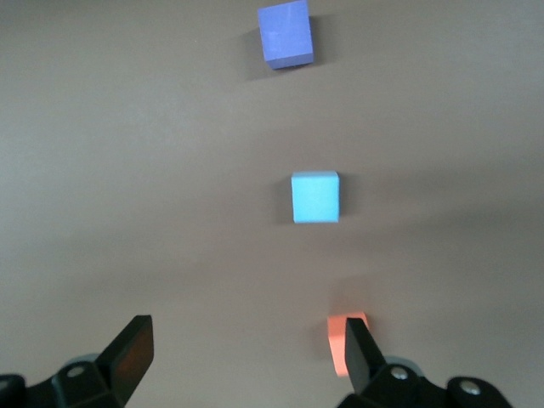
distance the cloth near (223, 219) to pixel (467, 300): Not found.
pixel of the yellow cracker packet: Not in view.
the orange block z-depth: 48.3 cm.
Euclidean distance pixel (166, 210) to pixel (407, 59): 41.5 cm.
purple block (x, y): (287, 33)
